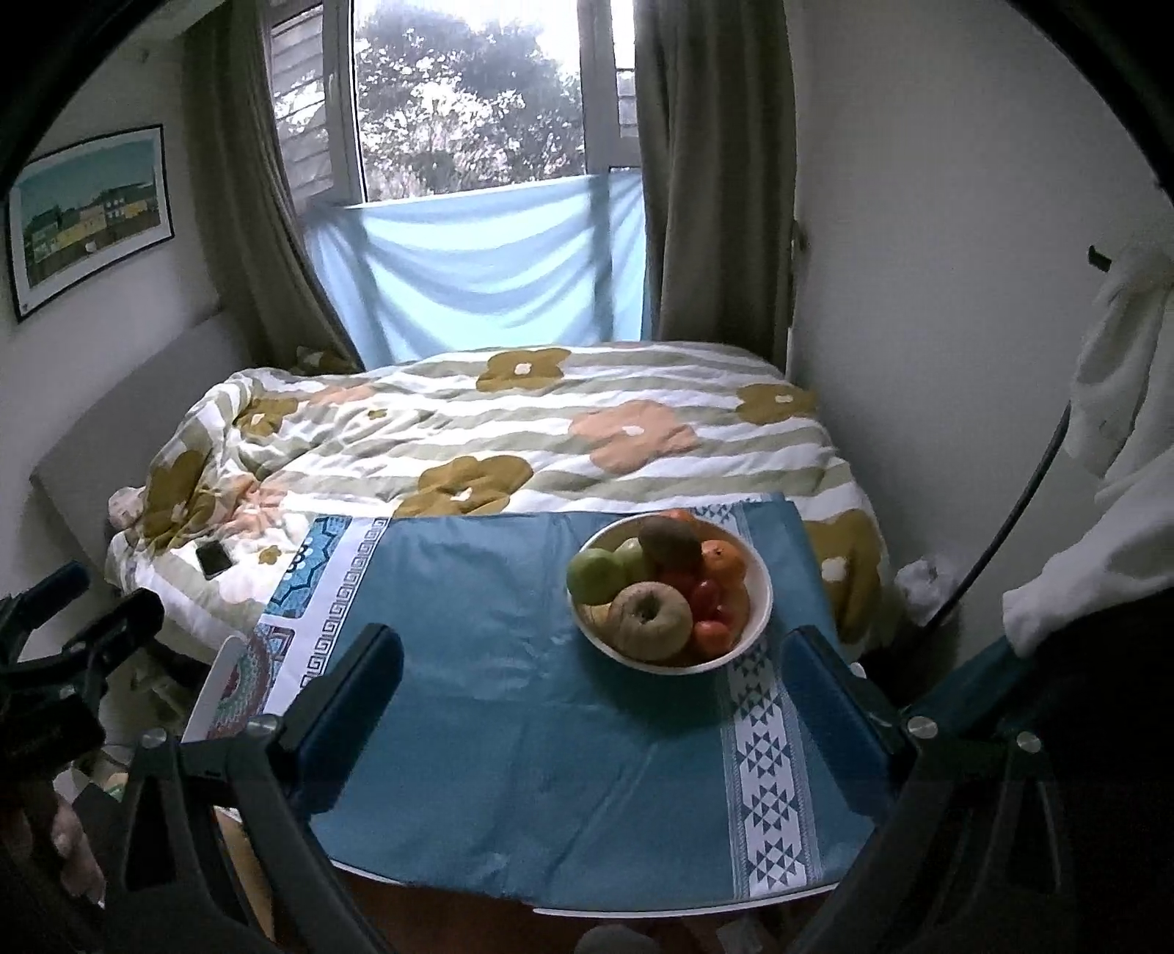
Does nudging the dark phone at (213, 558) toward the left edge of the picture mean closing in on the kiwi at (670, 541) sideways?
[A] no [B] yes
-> A
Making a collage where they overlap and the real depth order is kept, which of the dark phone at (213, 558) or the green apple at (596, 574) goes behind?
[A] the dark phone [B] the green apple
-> A
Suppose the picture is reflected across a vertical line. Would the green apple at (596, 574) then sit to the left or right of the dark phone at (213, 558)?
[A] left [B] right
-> A
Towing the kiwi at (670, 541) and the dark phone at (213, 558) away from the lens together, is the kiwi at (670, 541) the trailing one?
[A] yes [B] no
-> A
